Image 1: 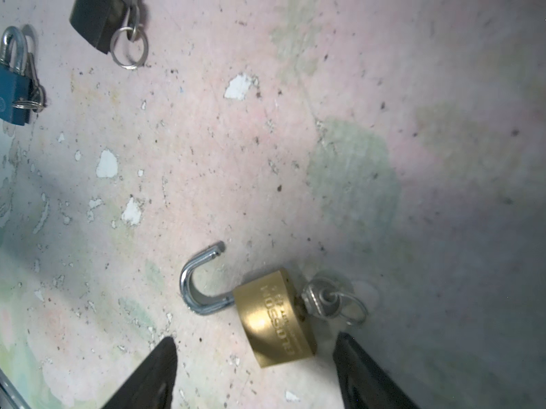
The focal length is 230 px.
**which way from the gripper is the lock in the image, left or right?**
left

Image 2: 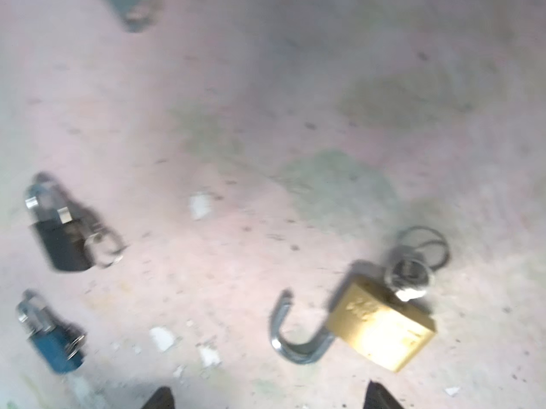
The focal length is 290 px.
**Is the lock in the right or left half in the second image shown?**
right

